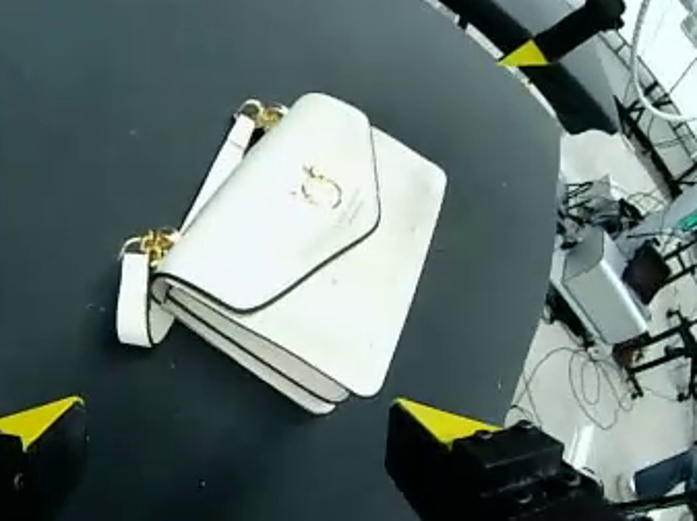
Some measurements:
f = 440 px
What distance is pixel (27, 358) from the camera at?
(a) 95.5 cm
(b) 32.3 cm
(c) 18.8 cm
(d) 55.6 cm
(c) 18.8 cm
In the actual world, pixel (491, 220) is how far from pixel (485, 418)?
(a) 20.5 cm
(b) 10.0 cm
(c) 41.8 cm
(a) 20.5 cm
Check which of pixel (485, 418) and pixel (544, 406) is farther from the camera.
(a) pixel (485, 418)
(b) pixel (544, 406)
(b) pixel (544, 406)
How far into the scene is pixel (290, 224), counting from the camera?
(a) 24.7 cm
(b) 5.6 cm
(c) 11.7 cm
(a) 24.7 cm
